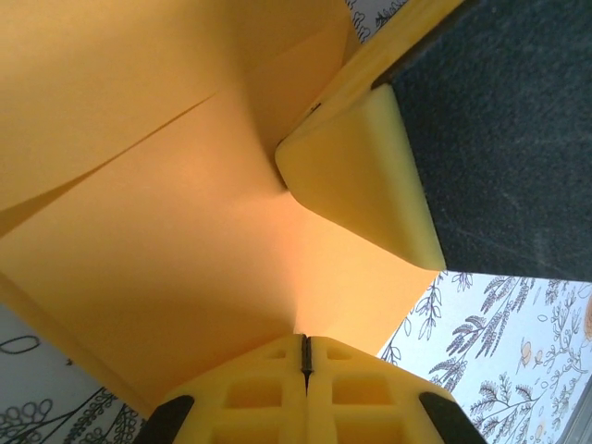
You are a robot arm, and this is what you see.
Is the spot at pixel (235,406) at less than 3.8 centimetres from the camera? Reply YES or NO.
NO

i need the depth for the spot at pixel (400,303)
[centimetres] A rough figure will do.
12 centimetres

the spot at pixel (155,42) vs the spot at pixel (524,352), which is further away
the spot at pixel (524,352)

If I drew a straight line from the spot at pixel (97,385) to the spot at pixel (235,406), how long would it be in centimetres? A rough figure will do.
3 centimetres

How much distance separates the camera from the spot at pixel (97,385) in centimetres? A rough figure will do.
7 centimetres

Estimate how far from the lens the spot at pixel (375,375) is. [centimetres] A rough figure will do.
7 centimetres

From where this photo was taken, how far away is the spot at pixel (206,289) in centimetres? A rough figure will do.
8 centimetres

